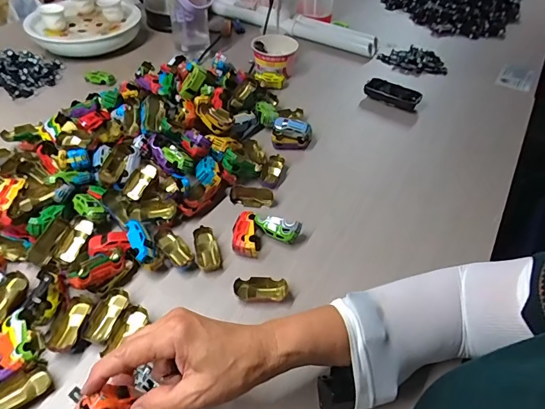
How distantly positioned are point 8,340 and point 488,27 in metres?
1.030

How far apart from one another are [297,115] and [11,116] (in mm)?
539

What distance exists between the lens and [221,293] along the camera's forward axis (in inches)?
18.70

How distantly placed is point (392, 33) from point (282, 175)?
1.874 feet

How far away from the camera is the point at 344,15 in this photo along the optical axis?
1.003 metres

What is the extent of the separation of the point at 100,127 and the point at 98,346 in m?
0.379

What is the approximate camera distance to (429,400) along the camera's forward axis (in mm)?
290

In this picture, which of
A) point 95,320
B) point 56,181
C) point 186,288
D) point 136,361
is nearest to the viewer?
point 136,361

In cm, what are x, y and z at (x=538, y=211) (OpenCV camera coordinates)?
(76.9, 2.1, 112.4)

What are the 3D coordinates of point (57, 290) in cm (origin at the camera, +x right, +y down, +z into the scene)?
(-24.7, 9.9, 44.7)

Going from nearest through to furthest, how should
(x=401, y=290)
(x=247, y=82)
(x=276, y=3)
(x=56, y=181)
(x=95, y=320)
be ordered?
(x=401, y=290)
(x=95, y=320)
(x=56, y=181)
(x=247, y=82)
(x=276, y=3)

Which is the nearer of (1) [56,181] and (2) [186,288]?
(2) [186,288]

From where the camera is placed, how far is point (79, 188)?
1.870ft

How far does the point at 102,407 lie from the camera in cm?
29.4

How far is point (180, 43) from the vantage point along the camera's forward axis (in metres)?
0.895

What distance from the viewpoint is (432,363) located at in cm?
39.8

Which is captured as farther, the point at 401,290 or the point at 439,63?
the point at 439,63

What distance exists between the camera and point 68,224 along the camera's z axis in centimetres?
52.5

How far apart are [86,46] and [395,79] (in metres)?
0.674

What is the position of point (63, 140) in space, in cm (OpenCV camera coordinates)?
(-32.7, -10.0, 61.0)

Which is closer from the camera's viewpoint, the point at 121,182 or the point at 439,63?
the point at 121,182

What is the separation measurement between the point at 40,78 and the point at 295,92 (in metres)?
0.530

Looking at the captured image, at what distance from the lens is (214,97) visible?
2.223 ft
